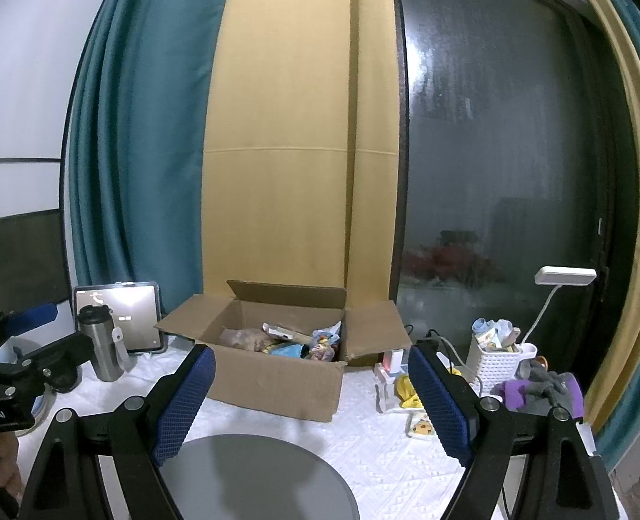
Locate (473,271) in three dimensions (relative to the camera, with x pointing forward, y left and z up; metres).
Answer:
(0.753, -0.464, -0.033)

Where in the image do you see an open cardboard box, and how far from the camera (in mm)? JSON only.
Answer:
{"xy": [275, 387], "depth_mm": 431}

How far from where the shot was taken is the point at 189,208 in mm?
620

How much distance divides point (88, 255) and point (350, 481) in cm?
77.3

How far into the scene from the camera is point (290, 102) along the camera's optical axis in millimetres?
522

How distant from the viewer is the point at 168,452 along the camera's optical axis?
0.195 feet

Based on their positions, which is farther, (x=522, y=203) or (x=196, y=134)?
(x=522, y=203)

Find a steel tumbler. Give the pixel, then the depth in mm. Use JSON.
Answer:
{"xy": [104, 345], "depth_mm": 417}

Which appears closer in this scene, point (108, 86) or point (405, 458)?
point (405, 458)

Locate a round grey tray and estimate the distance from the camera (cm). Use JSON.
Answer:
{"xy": [257, 489], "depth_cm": 28.3}

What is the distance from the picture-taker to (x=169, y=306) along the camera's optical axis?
655mm

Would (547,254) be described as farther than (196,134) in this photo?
Yes

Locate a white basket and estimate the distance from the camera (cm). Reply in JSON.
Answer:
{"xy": [498, 365], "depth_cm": 45.9}

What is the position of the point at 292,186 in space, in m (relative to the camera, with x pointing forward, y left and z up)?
(0.581, 0.058, 0.157)

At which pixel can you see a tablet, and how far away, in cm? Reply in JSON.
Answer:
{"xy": [119, 315], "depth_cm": 54.5}

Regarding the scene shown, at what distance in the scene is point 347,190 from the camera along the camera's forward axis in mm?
591

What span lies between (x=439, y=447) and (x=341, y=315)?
1.255ft

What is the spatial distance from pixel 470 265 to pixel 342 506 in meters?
0.711

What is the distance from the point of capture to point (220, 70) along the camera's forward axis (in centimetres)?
48.1

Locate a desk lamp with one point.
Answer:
(564, 277)

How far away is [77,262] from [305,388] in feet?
2.133

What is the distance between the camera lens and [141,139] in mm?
518

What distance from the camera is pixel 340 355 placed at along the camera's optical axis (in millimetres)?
510
